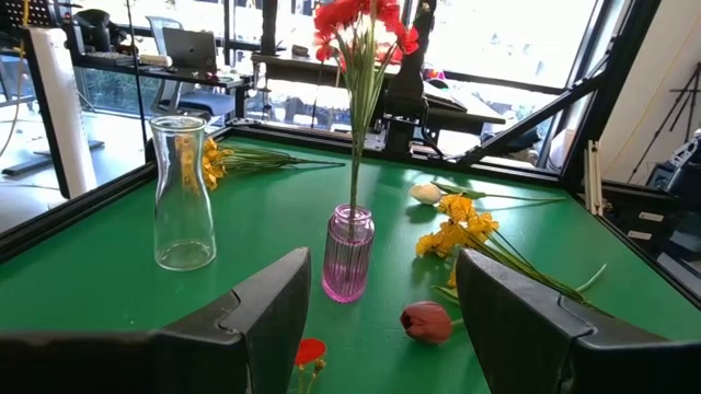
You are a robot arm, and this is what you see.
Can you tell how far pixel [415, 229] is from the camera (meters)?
0.493
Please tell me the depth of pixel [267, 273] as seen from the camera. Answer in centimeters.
8.4
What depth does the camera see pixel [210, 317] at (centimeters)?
6.3
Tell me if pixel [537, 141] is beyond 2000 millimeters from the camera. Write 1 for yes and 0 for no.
1
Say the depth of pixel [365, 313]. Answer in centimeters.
33.3
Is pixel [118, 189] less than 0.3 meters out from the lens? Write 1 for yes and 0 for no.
0
